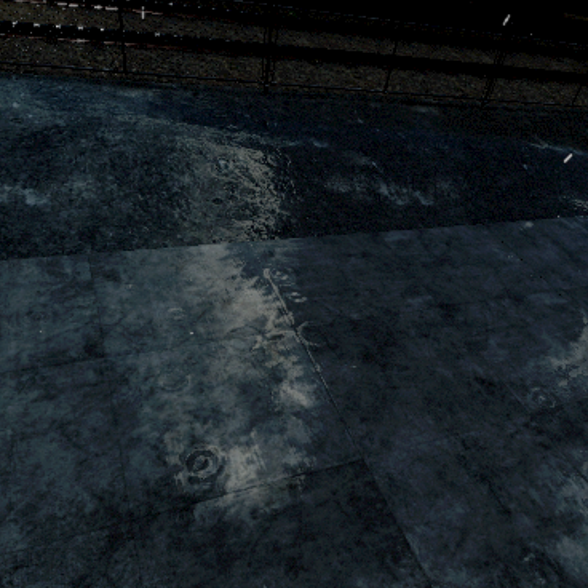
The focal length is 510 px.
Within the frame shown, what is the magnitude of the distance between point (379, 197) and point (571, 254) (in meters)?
2.49

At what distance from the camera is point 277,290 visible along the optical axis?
437 cm

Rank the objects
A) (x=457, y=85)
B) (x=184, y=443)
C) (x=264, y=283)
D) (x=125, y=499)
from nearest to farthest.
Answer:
(x=125, y=499), (x=184, y=443), (x=264, y=283), (x=457, y=85)

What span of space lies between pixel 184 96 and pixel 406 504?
693 cm

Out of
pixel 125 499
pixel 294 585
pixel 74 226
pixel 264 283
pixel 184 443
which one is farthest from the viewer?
pixel 74 226

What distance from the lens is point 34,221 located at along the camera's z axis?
17.7 feet

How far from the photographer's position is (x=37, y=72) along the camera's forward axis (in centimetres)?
774

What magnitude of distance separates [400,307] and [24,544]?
3.16m

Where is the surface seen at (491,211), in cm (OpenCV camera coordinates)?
(275, -109, 714)

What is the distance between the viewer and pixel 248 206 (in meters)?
6.31

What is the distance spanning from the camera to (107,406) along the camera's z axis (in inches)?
126

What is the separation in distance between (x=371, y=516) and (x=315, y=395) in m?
0.95

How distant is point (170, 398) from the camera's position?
329 centimetres

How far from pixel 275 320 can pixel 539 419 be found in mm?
2110

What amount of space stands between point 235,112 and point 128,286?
4473 mm

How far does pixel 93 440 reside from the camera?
2.98 metres

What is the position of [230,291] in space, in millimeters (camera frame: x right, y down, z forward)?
(-504, 10, 4265)

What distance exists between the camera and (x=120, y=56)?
8.50 metres

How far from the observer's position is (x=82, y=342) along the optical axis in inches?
142

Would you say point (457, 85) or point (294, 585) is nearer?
point (294, 585)

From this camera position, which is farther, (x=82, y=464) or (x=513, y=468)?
(x=513, y=468)

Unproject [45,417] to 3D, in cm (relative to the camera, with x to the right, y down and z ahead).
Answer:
(-147, 76, 307)

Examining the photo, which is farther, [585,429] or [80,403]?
[585,429]
